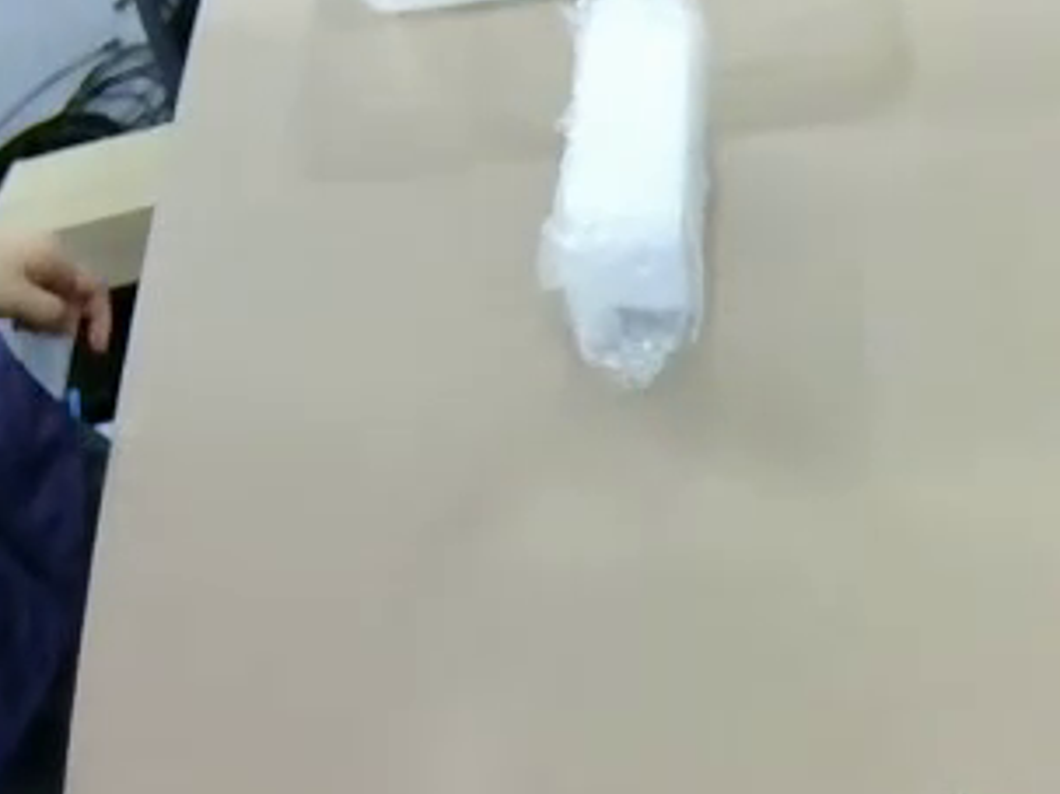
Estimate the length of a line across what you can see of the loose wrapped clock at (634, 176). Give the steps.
Actual size ≈ 6.7 cm
Opposite edges: (557, 174), (707, 178)
Size in pixels = √((707 - 557)² + (178 - 174)²) = 150 px
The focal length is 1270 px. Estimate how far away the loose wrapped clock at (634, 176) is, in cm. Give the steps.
Distance = focal length · actual size / size in pixels = 1270 · 6.7 / 150 = 56.7 cm
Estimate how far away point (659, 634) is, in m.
0.51
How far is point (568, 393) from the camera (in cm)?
57.4
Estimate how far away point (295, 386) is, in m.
0.60
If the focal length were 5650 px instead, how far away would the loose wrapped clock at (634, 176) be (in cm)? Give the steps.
Distance = focal length · actual size / size in pixels = 5650 · 6.7 / 150 = 252.4 cm
